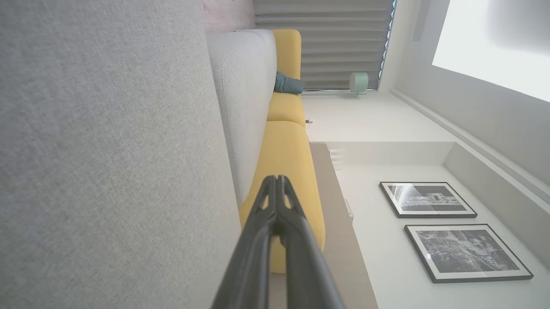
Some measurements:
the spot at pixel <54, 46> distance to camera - 0.11 meters
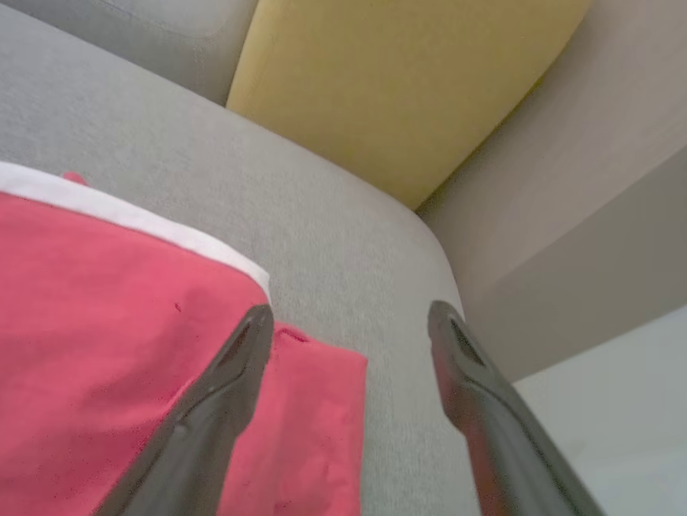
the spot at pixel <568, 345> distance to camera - 0.53 meters
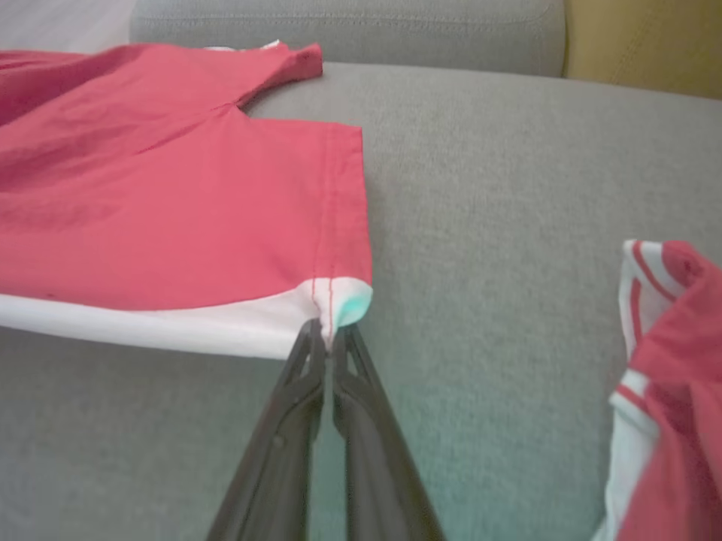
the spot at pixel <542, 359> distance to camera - 0.16 meters
